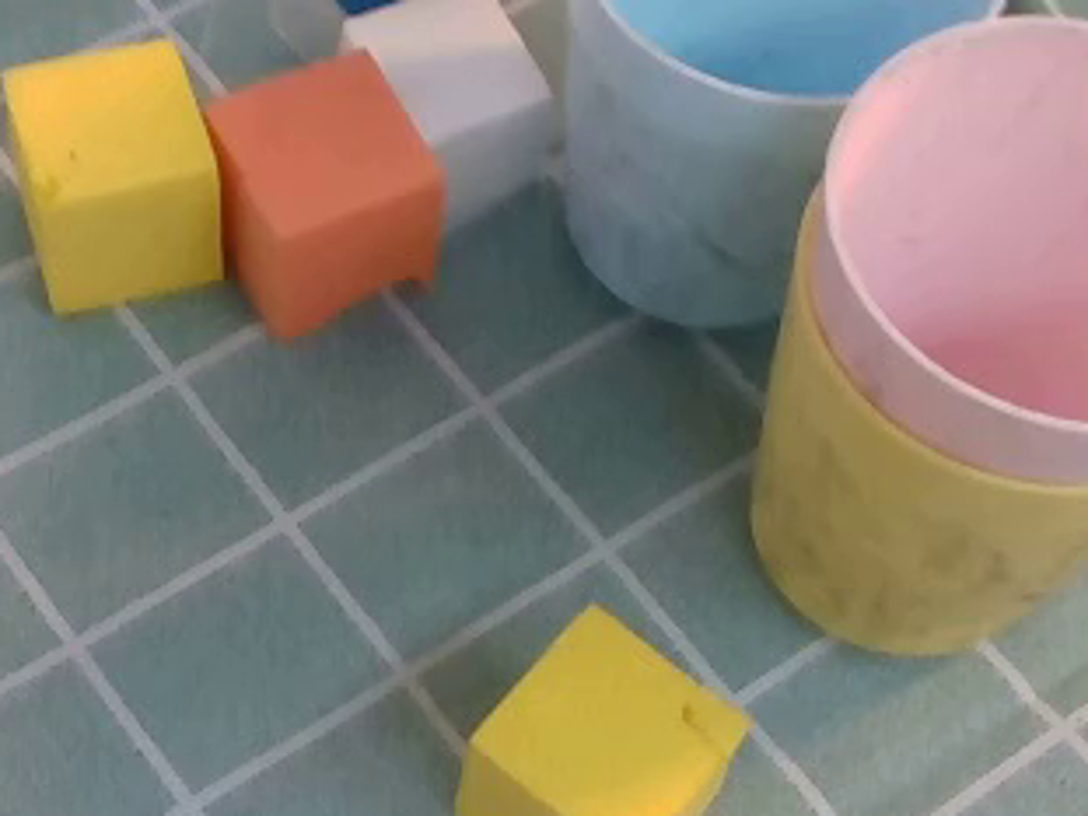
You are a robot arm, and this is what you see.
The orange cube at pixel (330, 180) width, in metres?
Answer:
about 0.043 metres
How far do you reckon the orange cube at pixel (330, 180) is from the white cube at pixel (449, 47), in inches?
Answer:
about 1.8 inches
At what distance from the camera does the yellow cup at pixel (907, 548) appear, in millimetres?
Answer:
about 359 millimetres
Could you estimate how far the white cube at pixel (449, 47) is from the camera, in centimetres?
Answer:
about 43.1 centimetres
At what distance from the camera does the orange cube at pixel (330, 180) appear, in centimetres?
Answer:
about 40.6 centimetres
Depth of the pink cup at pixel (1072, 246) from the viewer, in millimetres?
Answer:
about 376 millimetres
